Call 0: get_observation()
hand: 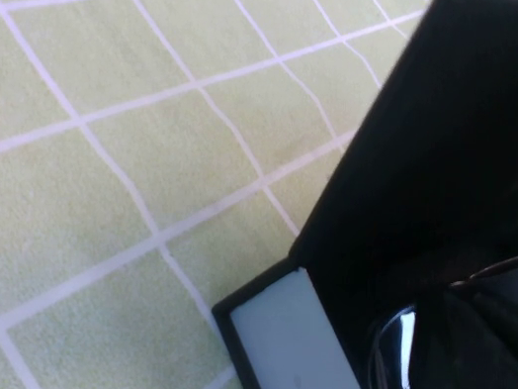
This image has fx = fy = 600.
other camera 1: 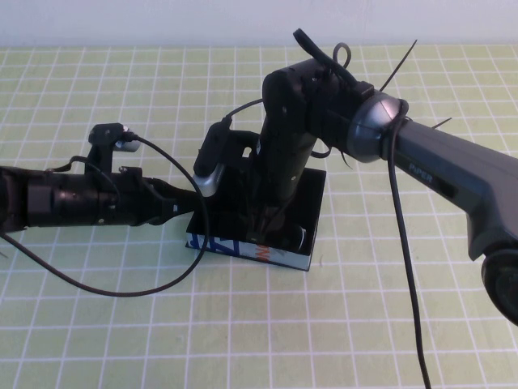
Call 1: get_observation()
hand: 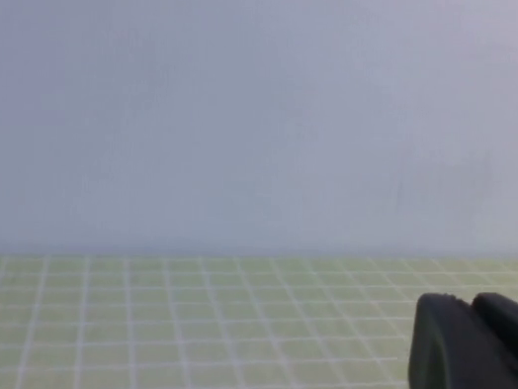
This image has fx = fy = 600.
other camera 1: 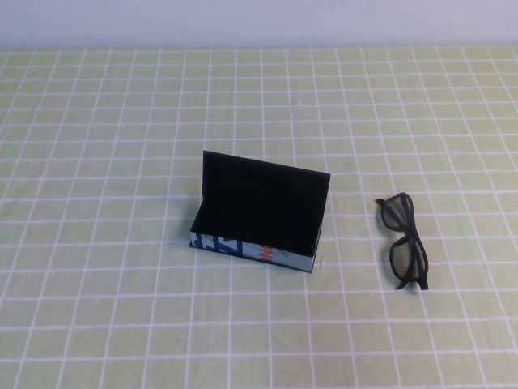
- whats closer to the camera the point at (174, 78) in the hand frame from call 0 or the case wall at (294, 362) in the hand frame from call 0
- The case wall at (294, 362) in the hand frame from call 0
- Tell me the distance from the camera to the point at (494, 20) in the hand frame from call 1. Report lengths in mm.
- 741 mm
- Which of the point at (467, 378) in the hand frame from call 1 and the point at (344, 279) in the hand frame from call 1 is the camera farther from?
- The point at (344, 279) in the hand frame from call 1
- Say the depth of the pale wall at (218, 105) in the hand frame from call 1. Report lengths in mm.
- 703 mm
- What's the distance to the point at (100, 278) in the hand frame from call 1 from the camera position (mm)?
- 686 mm
